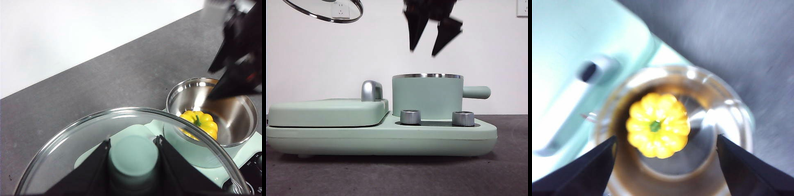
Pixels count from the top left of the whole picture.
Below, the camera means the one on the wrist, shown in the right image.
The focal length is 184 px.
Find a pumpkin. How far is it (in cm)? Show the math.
Pixel: (657, 130)
Opposite edges: (626, 123), (690, 128)
Size in the image = sqrt((690 - 626)**2 + (128 - 123)**2) = 64 px
Real size ~ 7.7 cm
Depth = focal length * real size / size in the image = 184 * 7.7 / 64 = 22.1 cm
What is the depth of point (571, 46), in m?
0.237
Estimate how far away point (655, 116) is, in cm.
21.0
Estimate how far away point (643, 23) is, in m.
0.236
